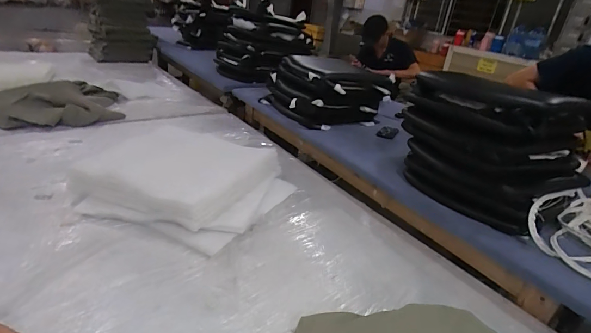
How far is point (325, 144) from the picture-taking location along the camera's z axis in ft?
4.932

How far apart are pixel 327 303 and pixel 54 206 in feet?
3.021

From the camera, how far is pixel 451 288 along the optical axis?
3.053ft

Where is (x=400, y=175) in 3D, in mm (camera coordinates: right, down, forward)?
(396, 33, 1285)

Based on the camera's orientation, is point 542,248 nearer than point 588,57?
Yes

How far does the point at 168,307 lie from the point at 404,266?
25.69 inches

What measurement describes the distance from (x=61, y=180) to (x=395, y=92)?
2.187m

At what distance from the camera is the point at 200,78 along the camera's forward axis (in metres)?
2.680

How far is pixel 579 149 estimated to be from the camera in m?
1.376

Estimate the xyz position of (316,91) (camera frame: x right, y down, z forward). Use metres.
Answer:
(0.098, -0.349, 1.593)

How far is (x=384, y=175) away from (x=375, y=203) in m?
0.116

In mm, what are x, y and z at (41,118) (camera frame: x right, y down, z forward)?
(-1215, -228, 1646)

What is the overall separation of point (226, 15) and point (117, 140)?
1494 millimetres

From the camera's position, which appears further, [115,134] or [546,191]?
[115,134]

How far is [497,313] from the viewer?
87.3 cm

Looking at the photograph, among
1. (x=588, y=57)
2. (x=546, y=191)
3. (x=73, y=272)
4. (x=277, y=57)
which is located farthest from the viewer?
(x=277, y=57)

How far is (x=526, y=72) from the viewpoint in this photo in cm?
141.3

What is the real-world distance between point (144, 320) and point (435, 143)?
975 millimetres

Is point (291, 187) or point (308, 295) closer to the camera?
point (308, 295)

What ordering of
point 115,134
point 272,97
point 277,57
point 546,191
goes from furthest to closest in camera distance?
1. point 277,57
2. point 272,97
3. point 115,134
4. point 546,191

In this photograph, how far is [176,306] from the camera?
81.7 centimetres

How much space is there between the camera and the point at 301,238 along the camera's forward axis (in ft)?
3.598

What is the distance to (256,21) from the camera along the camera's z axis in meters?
2.052
